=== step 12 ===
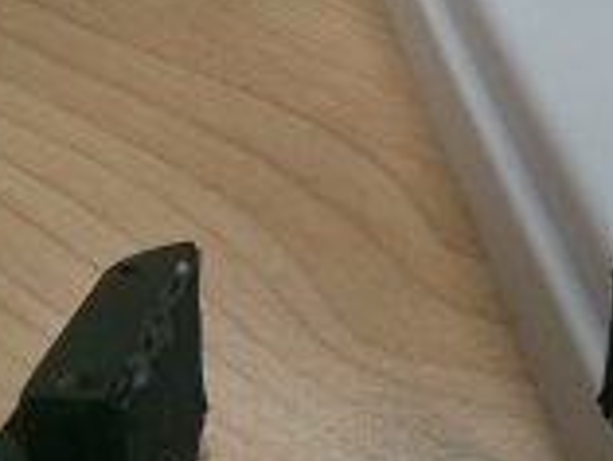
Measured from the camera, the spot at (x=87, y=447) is seven centimetres away.
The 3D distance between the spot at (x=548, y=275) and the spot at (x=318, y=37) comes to eight centimetres.
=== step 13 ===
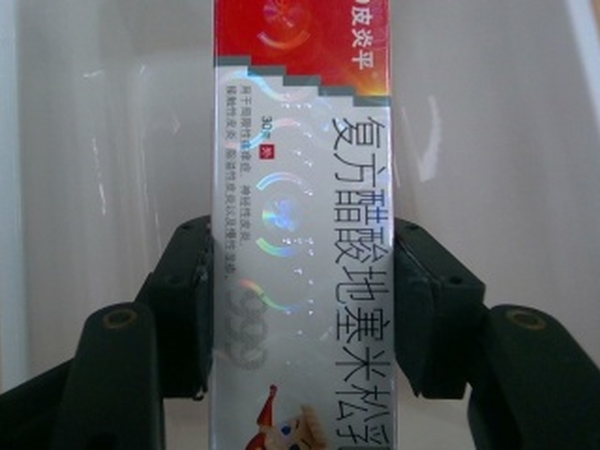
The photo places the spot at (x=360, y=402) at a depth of eight centimetres.
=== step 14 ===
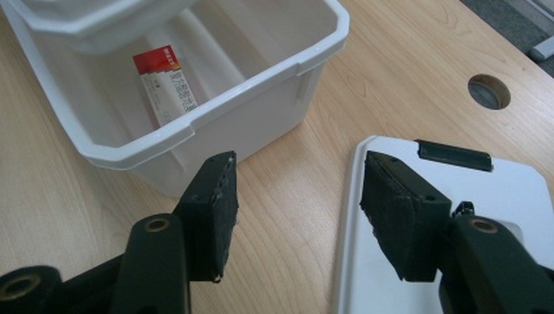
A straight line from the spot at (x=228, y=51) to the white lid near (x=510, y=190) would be thirty-one centimetres long.
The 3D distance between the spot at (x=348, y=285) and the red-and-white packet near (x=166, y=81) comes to twenty-four centimetres.
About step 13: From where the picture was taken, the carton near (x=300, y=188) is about nine centimetres away.
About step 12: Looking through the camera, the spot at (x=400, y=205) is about sixteen centimetres away.
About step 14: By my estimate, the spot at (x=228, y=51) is thirty-three centimetres from the camera.
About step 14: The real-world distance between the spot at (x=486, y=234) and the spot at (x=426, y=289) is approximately nineteen centimetres.
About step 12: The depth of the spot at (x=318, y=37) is nineteen centimetres.
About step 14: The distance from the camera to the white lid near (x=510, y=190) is twenty-five centimetres.
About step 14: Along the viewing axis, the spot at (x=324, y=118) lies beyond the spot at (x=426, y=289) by eight centimetres.
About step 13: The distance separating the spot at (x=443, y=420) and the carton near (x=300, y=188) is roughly twenty centimetres.
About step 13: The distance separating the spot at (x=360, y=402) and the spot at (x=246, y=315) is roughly three centimetres.
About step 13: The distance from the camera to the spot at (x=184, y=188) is twenty-three centimetres.
